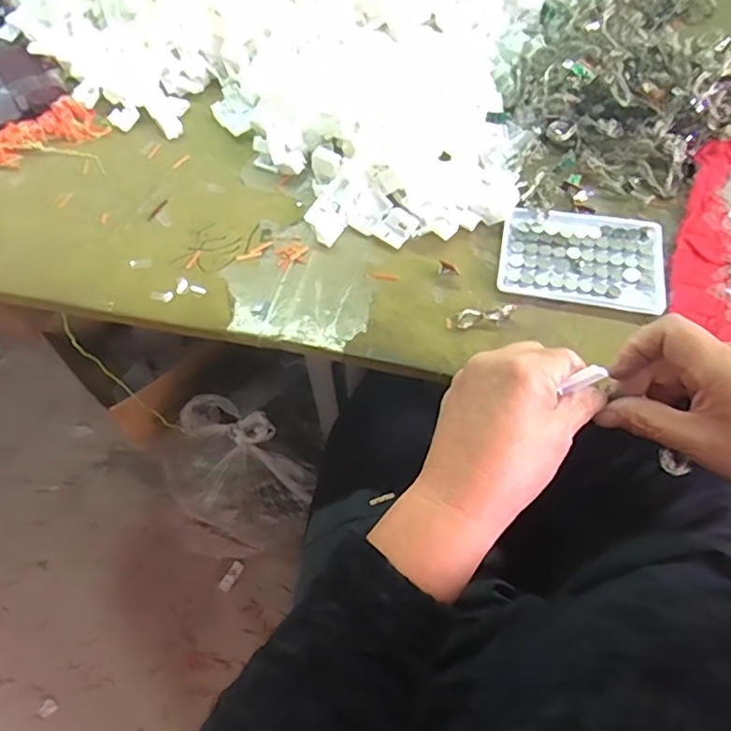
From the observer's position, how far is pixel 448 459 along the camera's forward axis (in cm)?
28.4

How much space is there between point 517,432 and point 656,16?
2.137ft

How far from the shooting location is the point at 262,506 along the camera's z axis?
983mm

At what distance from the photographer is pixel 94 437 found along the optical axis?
1.236 metres

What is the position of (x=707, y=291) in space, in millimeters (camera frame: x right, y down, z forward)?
(274, -60, 464)

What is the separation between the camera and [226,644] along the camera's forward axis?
1.034 m

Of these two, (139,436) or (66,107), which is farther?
(139,436)

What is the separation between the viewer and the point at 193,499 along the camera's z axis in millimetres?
1044

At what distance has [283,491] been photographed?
984 mm

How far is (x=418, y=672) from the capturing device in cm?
26.1

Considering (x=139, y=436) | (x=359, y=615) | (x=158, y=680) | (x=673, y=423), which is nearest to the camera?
(x=359, y=615)

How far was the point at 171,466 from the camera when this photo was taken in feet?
3.558

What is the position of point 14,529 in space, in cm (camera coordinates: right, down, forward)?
(-69.9, 32.7, 115.0)

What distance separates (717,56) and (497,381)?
0.433 metres

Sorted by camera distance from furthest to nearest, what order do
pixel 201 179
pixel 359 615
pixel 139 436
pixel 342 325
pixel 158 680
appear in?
pixel 139 436
pixel 158 680
pixel 201 179
pixel 342 325
pixel 359 615

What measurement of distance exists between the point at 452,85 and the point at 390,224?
0.619 feet

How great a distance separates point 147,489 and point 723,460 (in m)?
1.111

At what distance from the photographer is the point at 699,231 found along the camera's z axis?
0.487 metres

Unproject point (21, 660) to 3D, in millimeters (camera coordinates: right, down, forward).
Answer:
(-609, 523, 1025)

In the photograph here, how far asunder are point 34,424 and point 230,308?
100.5 cm

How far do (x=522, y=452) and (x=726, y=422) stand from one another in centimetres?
10.5

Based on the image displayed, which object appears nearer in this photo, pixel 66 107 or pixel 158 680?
pixel 66 107

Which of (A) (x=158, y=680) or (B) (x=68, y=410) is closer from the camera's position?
(A) (x=158, y=680)
